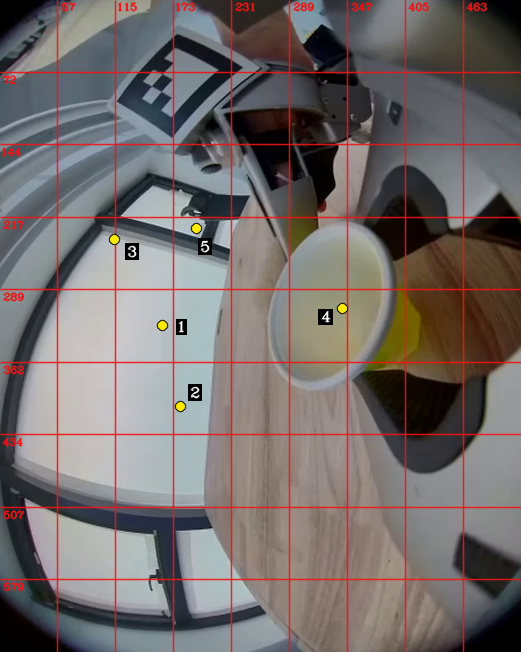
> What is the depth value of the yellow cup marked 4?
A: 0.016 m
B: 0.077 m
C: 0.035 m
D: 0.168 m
B
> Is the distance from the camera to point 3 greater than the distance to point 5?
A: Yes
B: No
B
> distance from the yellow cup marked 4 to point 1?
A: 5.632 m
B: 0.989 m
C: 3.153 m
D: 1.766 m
B
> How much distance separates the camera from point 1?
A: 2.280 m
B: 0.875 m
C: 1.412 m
B
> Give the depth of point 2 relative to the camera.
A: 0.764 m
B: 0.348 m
A
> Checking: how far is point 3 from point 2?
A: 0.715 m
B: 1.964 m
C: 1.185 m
C
